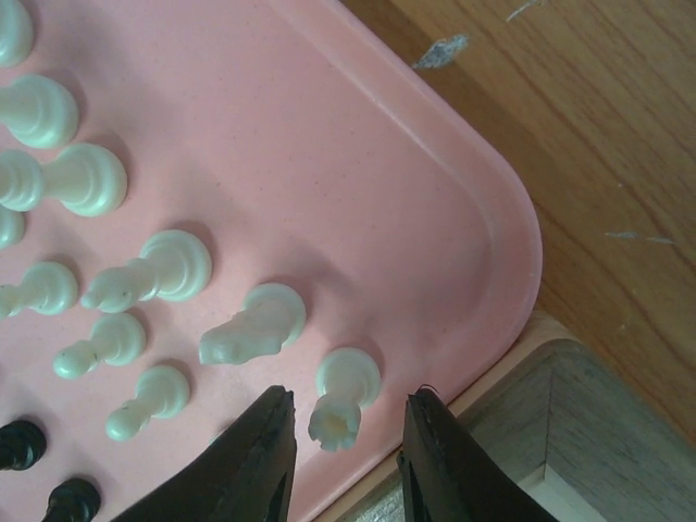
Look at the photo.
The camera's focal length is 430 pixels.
Operator: Work out how far the spot at (415,179) is from the camera's viewpoint. I need it in metres.
Robot: 0.105m.
Operator: Camera-to-spot at (420,395) range? I need it in metres.
Robot: 0.087m.
Operator: please estimate depth for the spot at (150,463)
I need it in metres.
Robot: 0.132m.
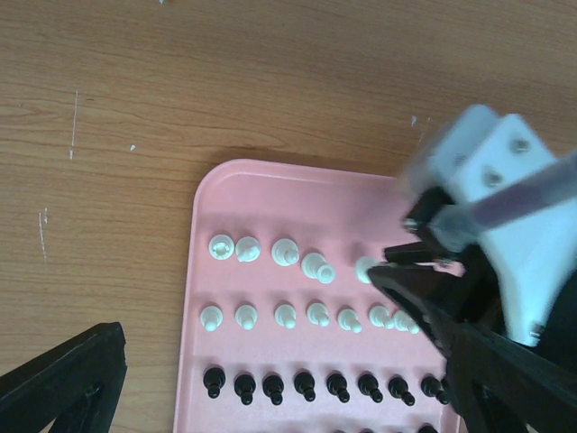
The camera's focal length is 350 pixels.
Operator: Work out how far the spot at (229,51) is from the camera's viewpoint. I need it in metres.
Robot: 0.253m.
Operator: Camera-to-spot at (224,218) range? I need it in metres.
Robot: 0.253m.
Operator: please estimate depth for the spot at (78,376)
I need it in metres.
Robot: 0.075m.
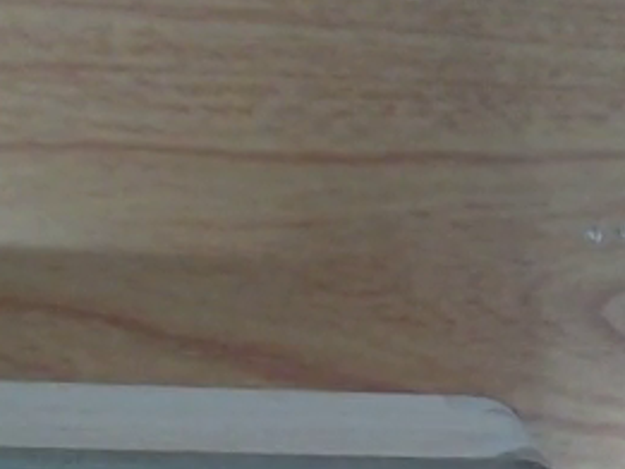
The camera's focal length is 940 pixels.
Operator: Work out how far the spot at (238,17) is from the camera's viewpoint. I need it in metres.
Robot: 0.111m.
Operator: Camera-to-spot at (578,61) range? I need it in metres.
Robot: 0.113m.
Operator: please estimate depth for the spot at (561,123)
I need it in metres.
Robot: 0.114m.
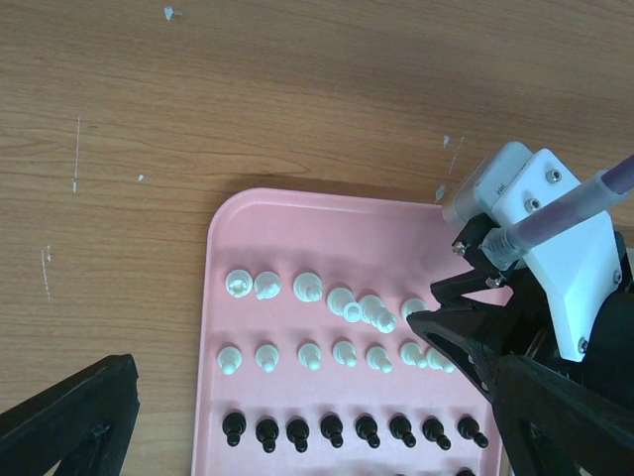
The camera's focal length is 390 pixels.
Operator: Work out how far the spot at (134,170) is from the camera's viewpoint. I need it in metres.
Robot: 0.248m.
Operator: Camera-to-spot at (598,86) range? I need it in metres.
Robot: 0.300m.
Operator: please estimate depth for the spot at (228,319)
I need it in metres.
Robot: 0.258m.
